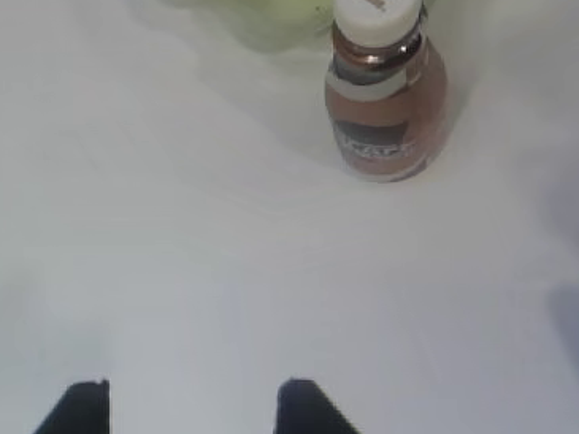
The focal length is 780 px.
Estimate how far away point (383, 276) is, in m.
0.427
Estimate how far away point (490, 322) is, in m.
0.405
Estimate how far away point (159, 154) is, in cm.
48.5
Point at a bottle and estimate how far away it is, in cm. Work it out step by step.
Pixel: (387, 83)
Endpoints: (329, 68), (444, 68)
Apparent size = 444 − 329 = 115 px
True size ≈ 5.3 cm
Depth = focal length × true size / apparent size = 780 × 5.3 / 115 = 35.9 cm
